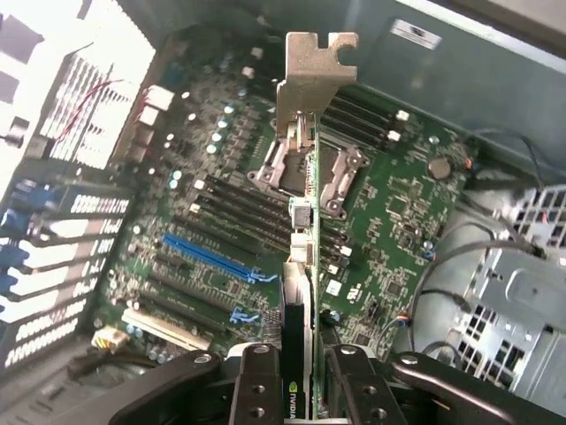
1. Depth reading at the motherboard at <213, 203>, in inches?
13.0 inches
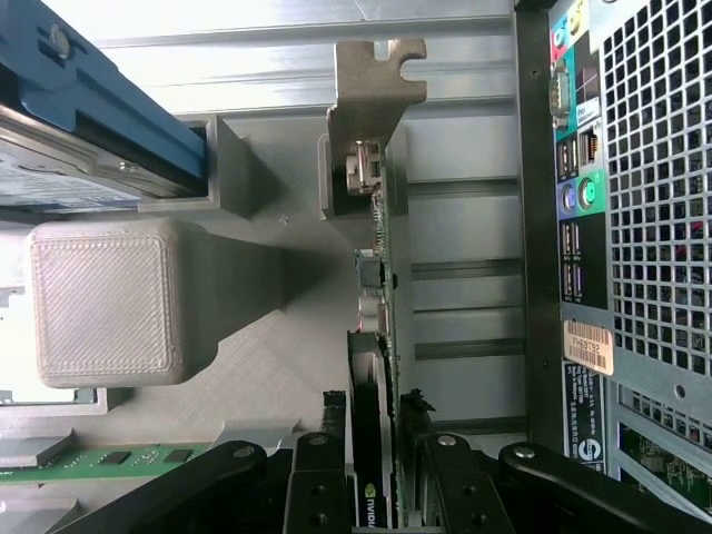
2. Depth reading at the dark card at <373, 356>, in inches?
5.4 inches
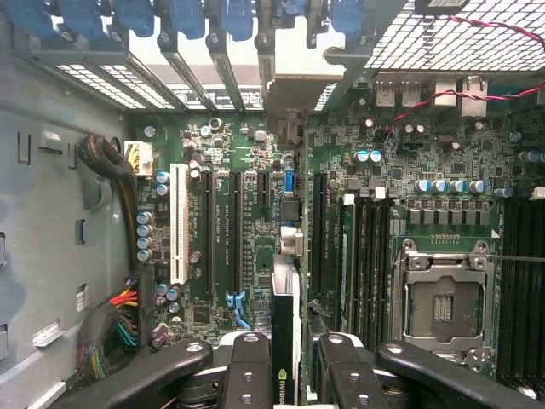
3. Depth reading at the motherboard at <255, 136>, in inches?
9.7 inches
